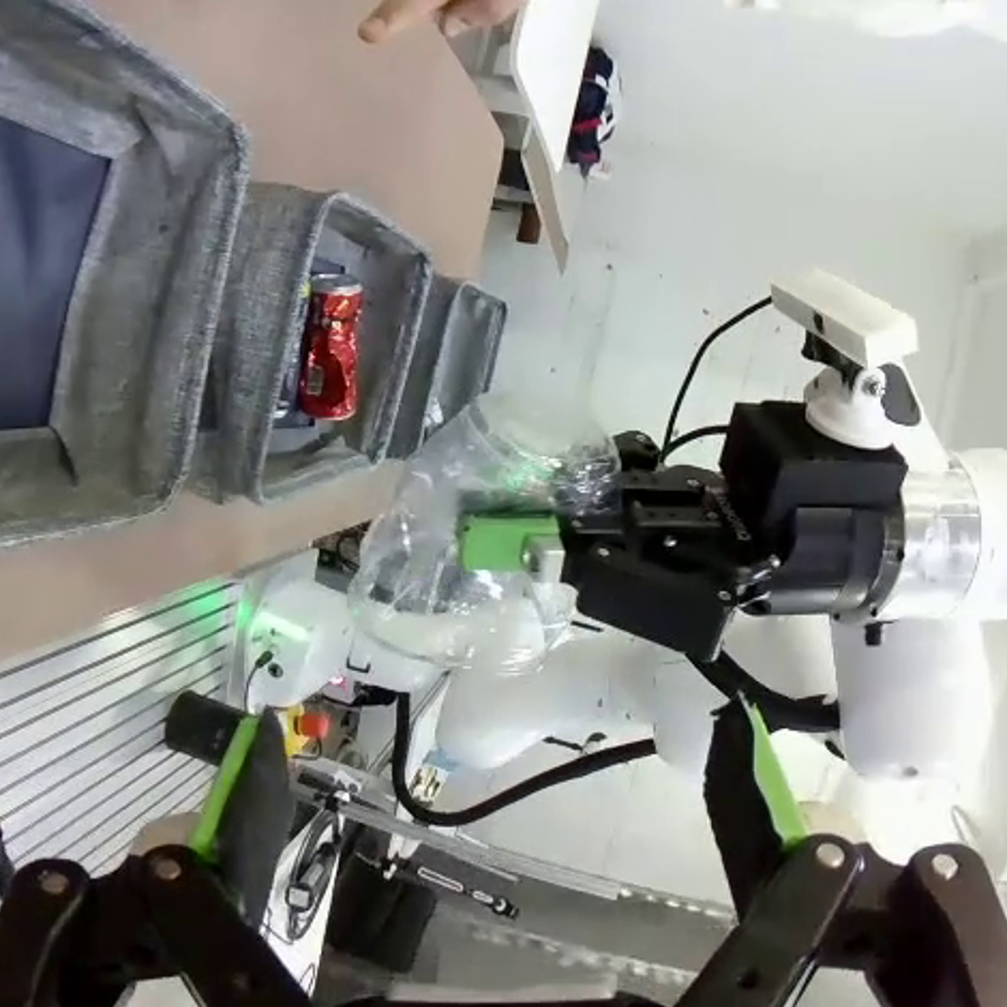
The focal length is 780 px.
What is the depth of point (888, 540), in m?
0.29
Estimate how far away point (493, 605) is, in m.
0.32
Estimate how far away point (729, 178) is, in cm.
320.7
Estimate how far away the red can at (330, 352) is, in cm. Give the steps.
Actual size ≈ 12.9 cm
Endpoints: (326, 419), (335, 275)
Apparent size = √((335 - 326)² + (419 - 275)²) = 144 px
Depth = focal length · actual size / apparent size = 780 · 12.9 / 144 = 69.9 cm
